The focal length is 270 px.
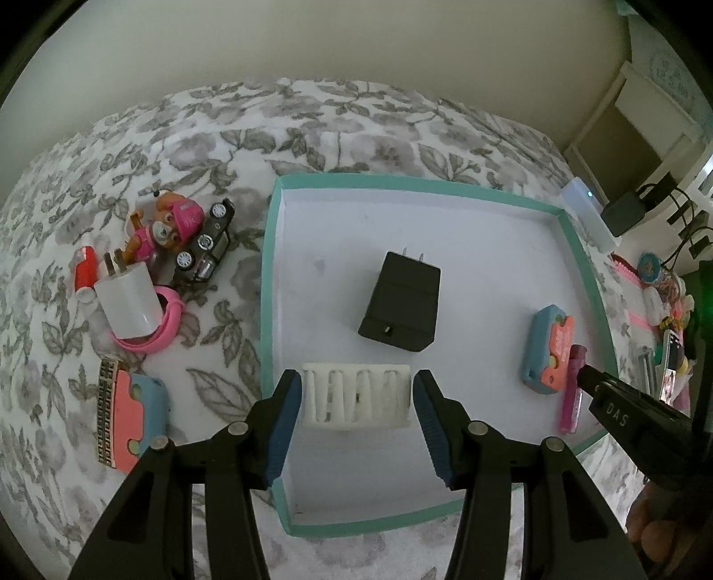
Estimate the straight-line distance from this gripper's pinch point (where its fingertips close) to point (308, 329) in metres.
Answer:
0.054

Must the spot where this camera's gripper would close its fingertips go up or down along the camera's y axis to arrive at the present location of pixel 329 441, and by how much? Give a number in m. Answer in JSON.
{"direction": "down", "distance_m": 0.045}

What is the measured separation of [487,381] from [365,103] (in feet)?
1.117

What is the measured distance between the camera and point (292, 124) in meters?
0.248

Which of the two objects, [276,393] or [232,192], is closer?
[276,393]

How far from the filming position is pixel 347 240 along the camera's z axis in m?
0.197

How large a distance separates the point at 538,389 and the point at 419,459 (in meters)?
0.105

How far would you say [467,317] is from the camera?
18.7cm

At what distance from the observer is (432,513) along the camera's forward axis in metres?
0.120

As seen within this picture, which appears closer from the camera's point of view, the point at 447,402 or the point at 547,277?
the point at 447,402

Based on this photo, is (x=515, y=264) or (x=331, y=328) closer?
(x=331, y=328)

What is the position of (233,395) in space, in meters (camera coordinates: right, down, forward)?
(-0.076, 0.055, 0.153)

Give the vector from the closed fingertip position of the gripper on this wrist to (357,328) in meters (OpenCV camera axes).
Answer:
(0.002, -0.021, 0.044)

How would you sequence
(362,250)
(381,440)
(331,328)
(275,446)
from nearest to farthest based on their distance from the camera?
(275,446) < (381,440) < (331,328) < (362,250)

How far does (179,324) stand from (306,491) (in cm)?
13.8

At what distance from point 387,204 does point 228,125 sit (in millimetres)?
214

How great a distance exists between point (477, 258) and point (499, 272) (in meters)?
0.023

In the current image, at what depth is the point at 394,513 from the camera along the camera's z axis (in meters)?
0.132

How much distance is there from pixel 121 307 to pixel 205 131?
0.232 metres

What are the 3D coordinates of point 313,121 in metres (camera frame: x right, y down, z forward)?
(-0.047, -0.205, 0.252)

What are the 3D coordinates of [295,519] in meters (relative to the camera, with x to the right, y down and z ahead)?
(-0.034, 0.121, 0.118)

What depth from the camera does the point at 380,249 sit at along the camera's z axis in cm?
19.8

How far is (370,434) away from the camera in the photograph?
0.501 feet

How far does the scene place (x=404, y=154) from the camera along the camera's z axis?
9.41 inches

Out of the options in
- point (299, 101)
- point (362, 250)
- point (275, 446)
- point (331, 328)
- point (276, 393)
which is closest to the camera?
point (275, 446)

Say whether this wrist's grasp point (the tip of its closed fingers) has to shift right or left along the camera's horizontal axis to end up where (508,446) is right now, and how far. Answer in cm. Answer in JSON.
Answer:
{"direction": "right", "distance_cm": 4.5}

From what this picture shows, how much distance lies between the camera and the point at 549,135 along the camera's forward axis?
37.6 centimetres
